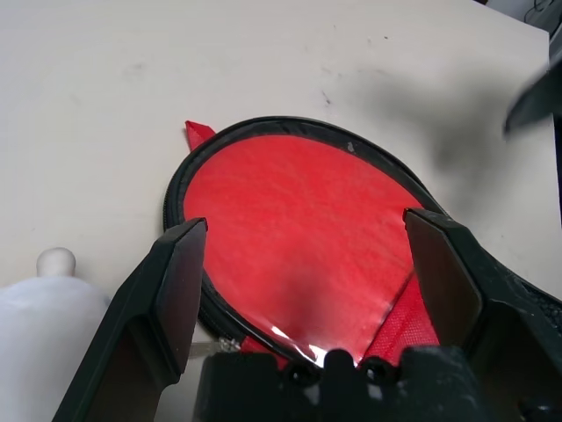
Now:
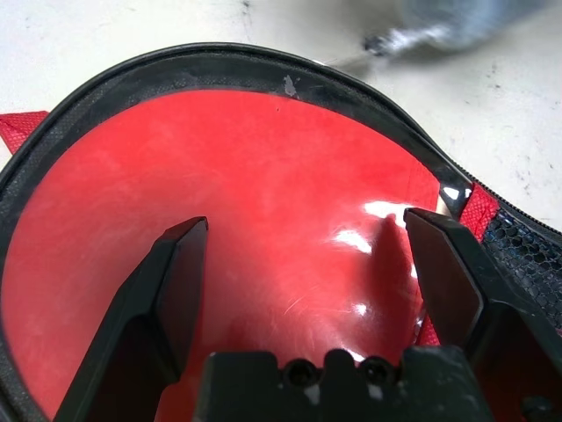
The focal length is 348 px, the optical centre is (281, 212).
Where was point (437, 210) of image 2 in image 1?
hidden
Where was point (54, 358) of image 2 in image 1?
hidden
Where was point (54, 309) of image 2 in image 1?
hidden
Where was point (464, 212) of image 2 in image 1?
hidden
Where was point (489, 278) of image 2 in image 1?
on the gripper
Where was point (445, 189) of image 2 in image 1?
hidden
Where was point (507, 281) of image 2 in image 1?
on the gripper
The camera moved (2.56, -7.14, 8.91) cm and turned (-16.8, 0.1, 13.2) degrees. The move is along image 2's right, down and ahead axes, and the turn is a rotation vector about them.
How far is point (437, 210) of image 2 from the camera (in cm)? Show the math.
Match in image 1: hidden, so can't triangulate
Depth by eye ~ 13.5 cm
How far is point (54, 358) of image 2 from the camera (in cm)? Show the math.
Match in image 1: hidden, so can't triangulate
Depth by eye ~ 11.6 cm
